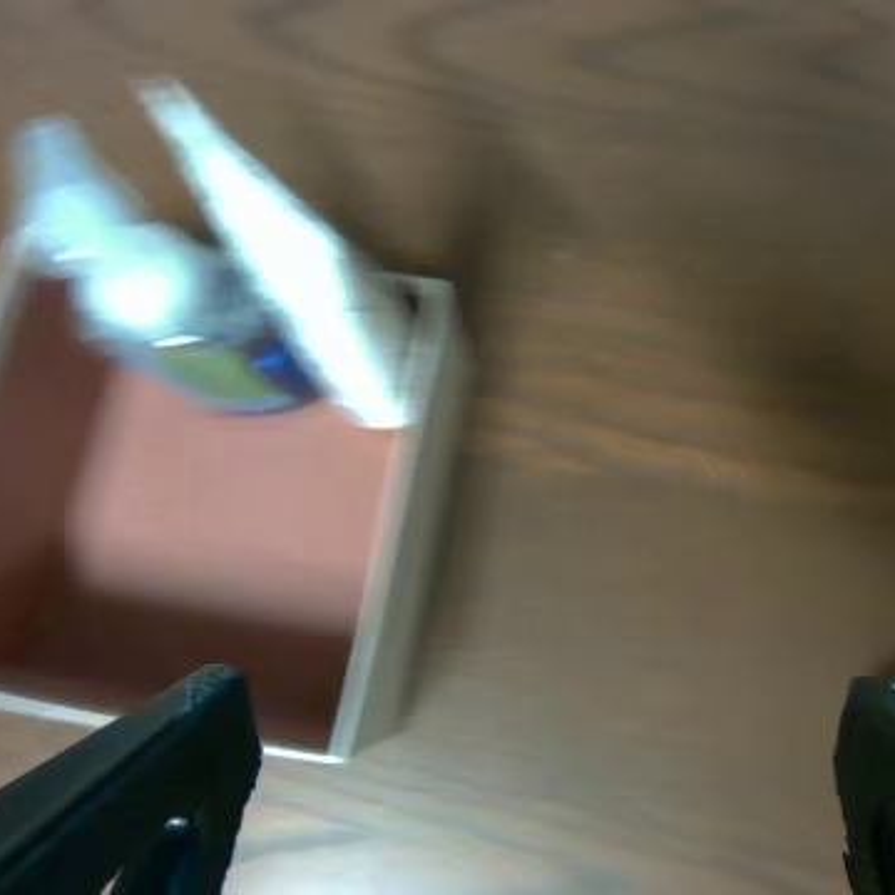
Query: lateral delta fingertips to the container at (172, 548)
Result: The lateral offset of the container at (172, 548) from the gripper fingertips is 7 in left.
Query: How far does the arm still need to advance before the fingertips are even with the container at (172, 548)?
Result: Ignoring sideways offset, the container at (172, 548) is ahead of the fingertips along the approach axis by 11 in.
